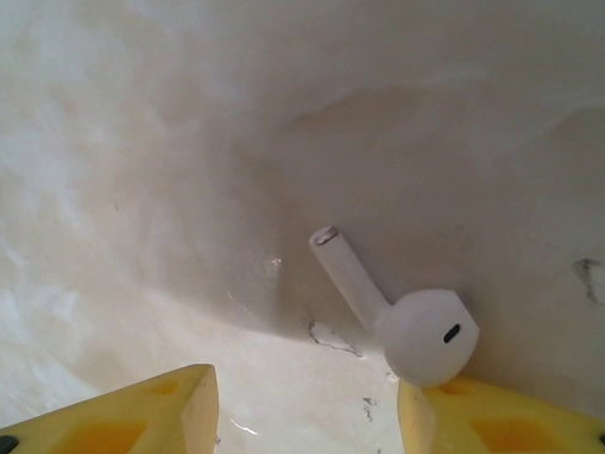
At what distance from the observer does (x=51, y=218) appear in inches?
4.74

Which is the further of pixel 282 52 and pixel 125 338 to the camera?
pixel 125 338

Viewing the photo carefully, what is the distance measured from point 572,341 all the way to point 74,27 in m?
0.11

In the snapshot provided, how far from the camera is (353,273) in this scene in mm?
88

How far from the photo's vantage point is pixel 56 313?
0.14 m

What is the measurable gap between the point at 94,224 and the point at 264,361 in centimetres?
5.3

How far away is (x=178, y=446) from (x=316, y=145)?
5.2 cm

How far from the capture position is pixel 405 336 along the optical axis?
0.08 meters

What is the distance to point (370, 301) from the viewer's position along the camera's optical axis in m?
0.09

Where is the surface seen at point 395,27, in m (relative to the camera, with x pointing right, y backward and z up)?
(0.014, -0.068, 0.029)

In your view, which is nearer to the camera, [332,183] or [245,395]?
[332,183]

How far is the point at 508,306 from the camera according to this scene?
7.8 centimetres

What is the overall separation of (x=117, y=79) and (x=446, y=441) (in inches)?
3.45

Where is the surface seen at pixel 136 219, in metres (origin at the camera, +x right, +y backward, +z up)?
(-0.038, -0.107, 0.002)

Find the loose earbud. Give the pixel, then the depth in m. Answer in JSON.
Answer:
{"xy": [426, 330], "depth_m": 0.081}

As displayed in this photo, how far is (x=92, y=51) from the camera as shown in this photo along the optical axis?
9.3cm

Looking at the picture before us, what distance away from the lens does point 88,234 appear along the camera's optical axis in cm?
11.7

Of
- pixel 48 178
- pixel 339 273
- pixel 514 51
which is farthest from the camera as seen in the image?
pixel 48 178
